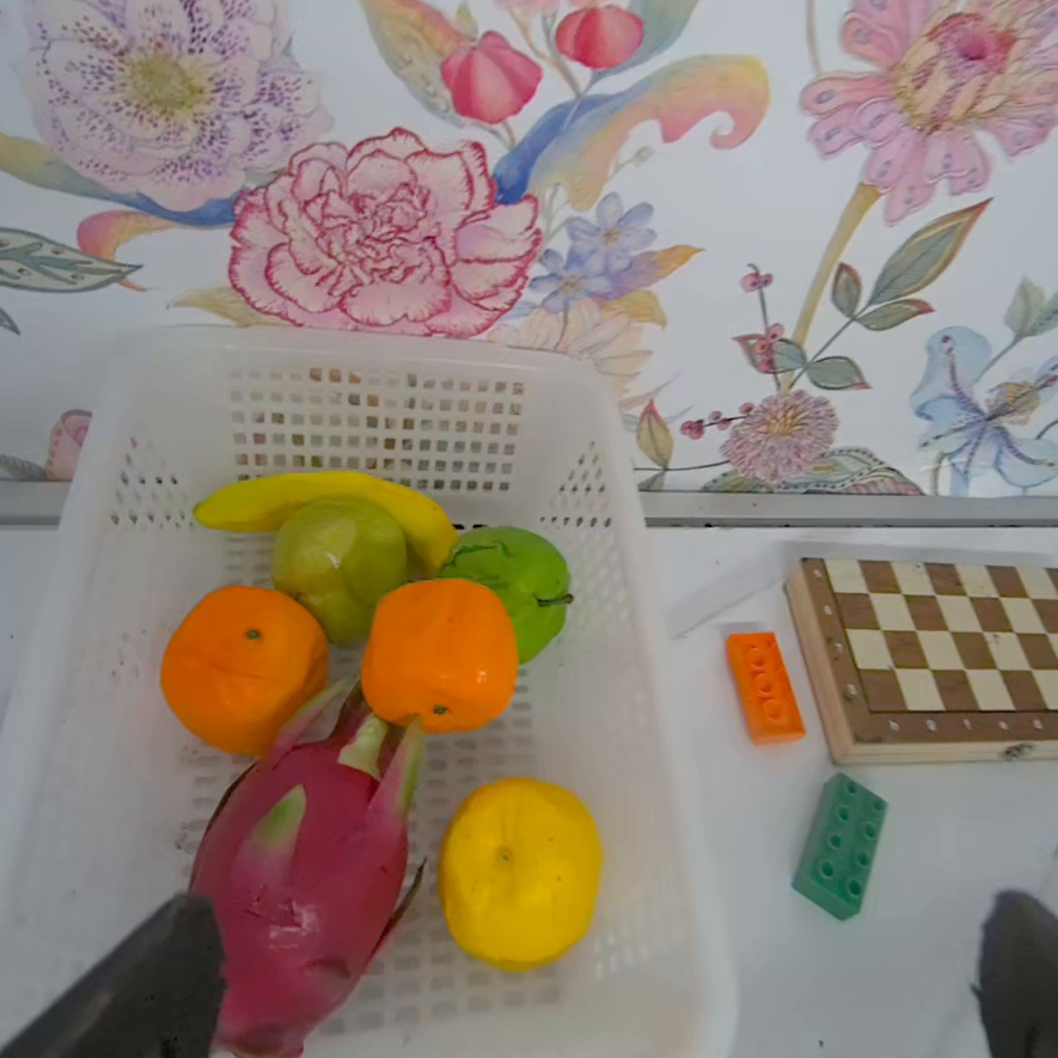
If we keep only the pixel columns to the left of the dragon fruit seen at [298, 872]'s center, is the yellow fruit seen at [521, 861]'s center kept? no
If this photo were mirrored left-to-right, would the yellow fruit seen at [521, 861] appear on the left or right of the dragon fruit seen at [298, 872]? left
